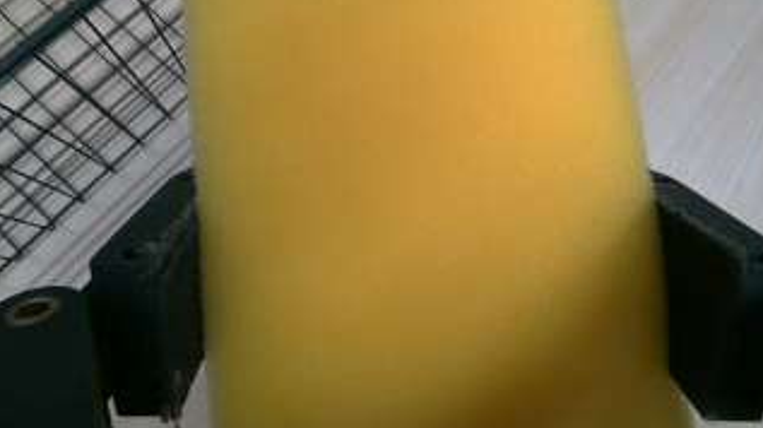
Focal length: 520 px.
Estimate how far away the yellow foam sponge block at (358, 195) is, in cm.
7.9
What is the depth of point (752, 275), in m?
0.07
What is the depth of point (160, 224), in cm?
7.3
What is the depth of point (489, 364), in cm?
7.5
